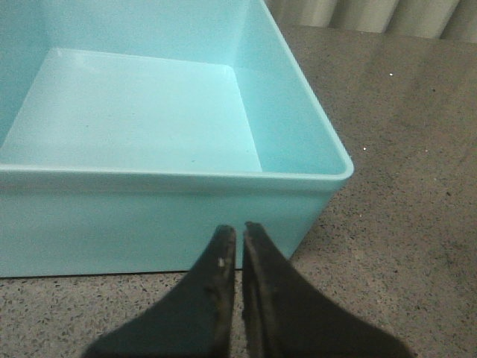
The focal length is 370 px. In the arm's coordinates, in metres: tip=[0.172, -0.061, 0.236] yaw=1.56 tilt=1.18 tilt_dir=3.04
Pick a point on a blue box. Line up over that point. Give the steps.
Blue box: at (150, 217)
Spot straight below the gripper: below the image
Error right in the image ≈ -0.033 m
Error up in the image ≈ 0.062 m
Image right, in the arm's axes = (cos(yaw), sin(yaw)) = (cos(1.56), sin(1.56)) = (0.011, 1.000)
Image up, in the arm's axes = (-sin(yaw), cos(yaw)) = (-1.000, 0.011)
Move = error right · image right + error up · image up = -0.033 · (0.011, 1.000) + 0.062 · (-1.000, 0.011) = (-0.062, -0.032) m
New position = tip + move = (0.172, -0.061) + (-0.062, -0.032) = (0.110, -0.093) m
Distance to move = √((-0.062)² + (-0.032)²) = 0.070 m
Already lined up (within 0.02 m)? 0.070 ≥ 0.02, so no
